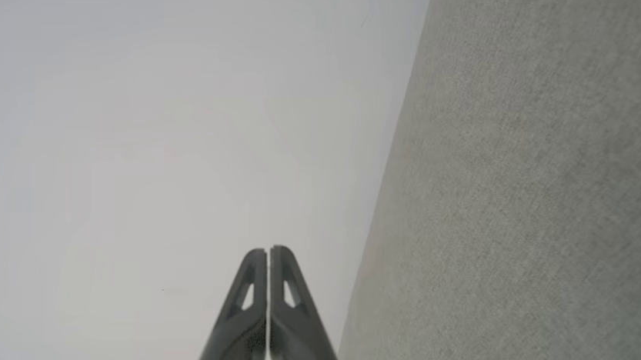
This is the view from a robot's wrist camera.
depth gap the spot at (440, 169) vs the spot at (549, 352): 11.0 cm.
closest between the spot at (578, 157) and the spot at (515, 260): The spot at (578, 157).
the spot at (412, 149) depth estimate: 35.1 cm.
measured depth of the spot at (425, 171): 31.9 cm.
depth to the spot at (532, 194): 19.7 cm.
